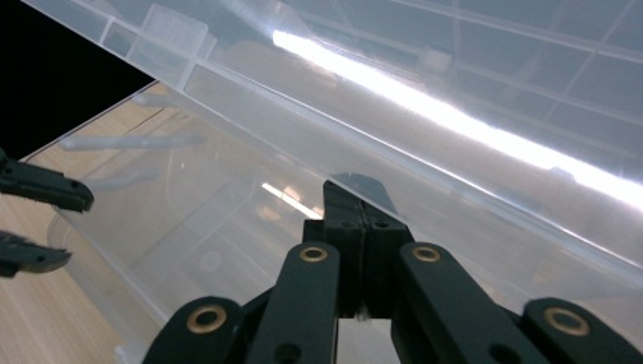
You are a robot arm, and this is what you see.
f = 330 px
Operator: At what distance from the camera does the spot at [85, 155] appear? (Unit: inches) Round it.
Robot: 17 in
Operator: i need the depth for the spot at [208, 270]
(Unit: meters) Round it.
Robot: 0.33 m
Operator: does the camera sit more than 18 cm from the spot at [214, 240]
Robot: Yep
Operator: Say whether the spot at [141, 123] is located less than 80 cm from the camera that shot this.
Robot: Yep
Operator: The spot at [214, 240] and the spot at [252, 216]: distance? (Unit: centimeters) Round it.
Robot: 5 cm
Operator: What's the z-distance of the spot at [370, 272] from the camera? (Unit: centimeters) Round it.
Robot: 8 cm
